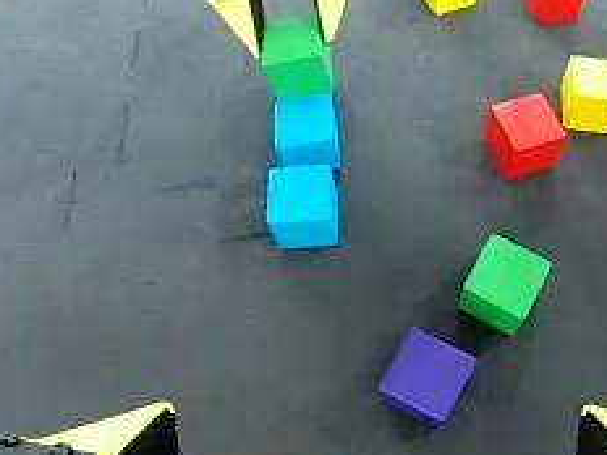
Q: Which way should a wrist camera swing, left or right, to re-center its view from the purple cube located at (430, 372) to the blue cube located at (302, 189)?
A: Left
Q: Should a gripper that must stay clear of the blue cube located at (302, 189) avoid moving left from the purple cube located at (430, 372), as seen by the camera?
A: Yes
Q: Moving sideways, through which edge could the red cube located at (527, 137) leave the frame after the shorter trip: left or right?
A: Right
